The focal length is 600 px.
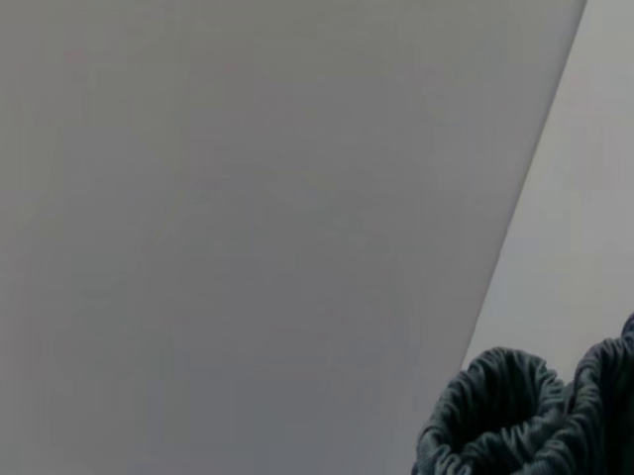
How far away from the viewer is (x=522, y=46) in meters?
0.41

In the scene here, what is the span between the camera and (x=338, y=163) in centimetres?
42.2

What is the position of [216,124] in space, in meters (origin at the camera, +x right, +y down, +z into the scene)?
(-0.072, -0.078, 0.405)

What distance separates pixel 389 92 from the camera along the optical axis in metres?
0.41

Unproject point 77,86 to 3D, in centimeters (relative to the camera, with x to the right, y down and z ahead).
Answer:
(-15.8, -9.8, 38.9)

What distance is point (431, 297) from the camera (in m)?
0.47

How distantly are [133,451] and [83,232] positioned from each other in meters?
0.19

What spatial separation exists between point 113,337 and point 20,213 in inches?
4.41

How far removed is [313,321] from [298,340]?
0.067ft

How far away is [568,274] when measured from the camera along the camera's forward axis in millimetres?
376

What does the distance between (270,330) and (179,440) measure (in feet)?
0.41

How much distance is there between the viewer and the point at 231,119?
404mm

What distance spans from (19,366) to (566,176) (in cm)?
41.8

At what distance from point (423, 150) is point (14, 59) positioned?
0.27m

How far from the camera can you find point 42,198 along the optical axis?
413mm

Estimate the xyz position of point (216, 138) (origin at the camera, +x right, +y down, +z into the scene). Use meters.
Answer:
(-0.072, -0.069, 0.408)

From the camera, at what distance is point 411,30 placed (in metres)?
0.40

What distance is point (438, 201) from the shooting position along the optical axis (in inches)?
17.28
